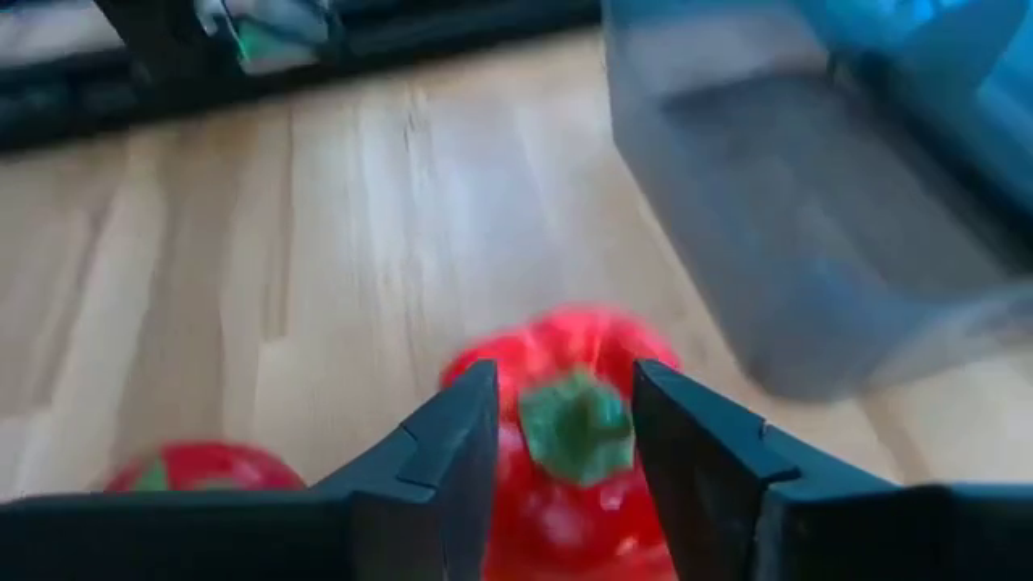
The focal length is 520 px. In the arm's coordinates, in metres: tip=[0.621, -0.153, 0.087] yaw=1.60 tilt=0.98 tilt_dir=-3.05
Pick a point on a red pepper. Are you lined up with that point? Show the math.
Red pepper: pixel (575, 436)
Going straight down, the gripper lands at: (579, 437)
Offset right in the image ≈ -0.001 m
Offset up in the image ≈ 0.001 m
Image right, in the arm's axes = (cos(yaw), sin(yaw)) = (cos(1.60), sin(1.60)) = (-0.029, 1.000)
Image up, in the arm's axes = (-sin(yaw), cos(yaw)) = (-1.000, -0.029)
Move = offset right * image right + offset up * image up = -0.001 * (-0.029, 1.000) + 0.001 * (-1.000, -0.029) = (-0.001, -0.001) m
Target = tip + move = (0.621, -0.153) + (-0.001, -0.001) = (0.620, -0.154) m
Length of the move = sqrt((-0.001)^2 + (-0.001)^2) = 0.001 m
Lined up (within 0.02 m)? 0.001 < 0.02, so yes
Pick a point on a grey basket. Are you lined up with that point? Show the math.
Grey basket: pixel (790, 226)
Going straight down, the gripper lands at: (579, 437)
Offset right in the image ≈ 0.098 m
Offset up in the image ≈ 0.110 m
Image right, in the arm's axes = (cos(yaw), sin(yaw)) = (cos(1.60), sin(1.60)) = (-0.029, 1.000)
Image up, in the arm's axes = (-sin(yaw), cos(yaw)) = (-1.000, -0.029)
Move = offset right * image right + offset up * image up = 0.098 * (-0.029, 1.000) + 0.110 * (-1.000, -0.029) = (-0.113, 0.095) m
Target = tip + move = (0.621, -0.153) + (-0.113, 0.095) = (0.508, -0.058) m
Length of the move = sqrt((-0.113)^2 + 0.095^2) = 0.148 m
Lined up (within 0.02 m)? 0.148 >= 0.02, so no
